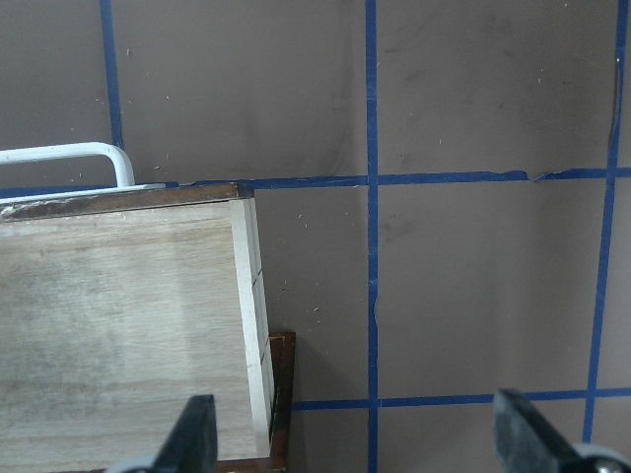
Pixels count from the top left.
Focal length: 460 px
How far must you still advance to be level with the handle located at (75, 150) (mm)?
Along where the gripper points, the separation between its tips and the handle located at (75, 150) is 141 millimeters.

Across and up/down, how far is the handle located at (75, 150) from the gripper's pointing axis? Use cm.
The sideways and vertical offset from the gripper's axis to the handle located at (75, 150) is 16.8 centimeters to the left and 10.0 centimeters up.

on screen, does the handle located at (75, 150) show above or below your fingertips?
The handle located at (75, 150) appears above the fingertips in the photo.

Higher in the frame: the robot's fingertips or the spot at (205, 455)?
The robot's fingertips are higher in the frame.

